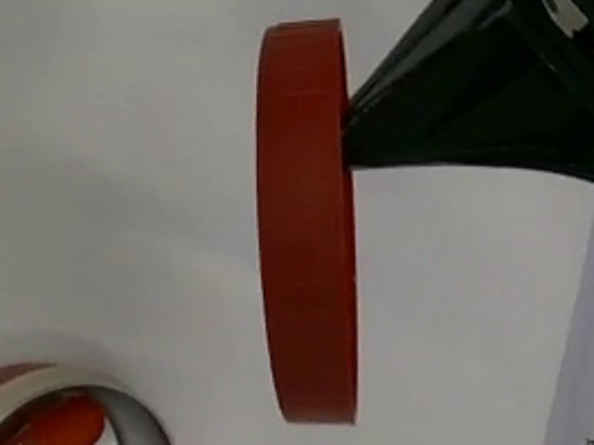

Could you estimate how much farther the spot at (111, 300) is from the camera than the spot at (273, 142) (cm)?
21.1 cm
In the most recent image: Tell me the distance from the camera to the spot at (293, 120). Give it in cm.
22.7 cm
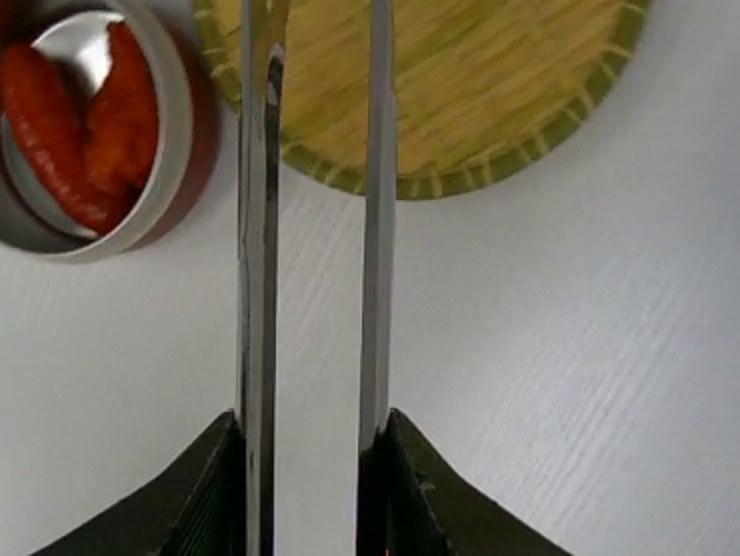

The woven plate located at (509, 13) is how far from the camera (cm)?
31.0 cm
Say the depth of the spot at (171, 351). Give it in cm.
36.3 cm
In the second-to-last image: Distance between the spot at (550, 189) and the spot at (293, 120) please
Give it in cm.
52.6 cm
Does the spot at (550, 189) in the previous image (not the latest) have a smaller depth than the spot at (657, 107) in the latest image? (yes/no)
No
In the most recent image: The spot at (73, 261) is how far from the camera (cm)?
31.6 cm
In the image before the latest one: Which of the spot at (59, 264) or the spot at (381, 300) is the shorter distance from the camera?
The spot at (59, 264)
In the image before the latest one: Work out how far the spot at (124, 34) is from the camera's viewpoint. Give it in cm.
44.6 cm
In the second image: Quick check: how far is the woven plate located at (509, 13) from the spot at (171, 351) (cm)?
20.7 cm
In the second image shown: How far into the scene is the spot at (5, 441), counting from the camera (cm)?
38.7 cm
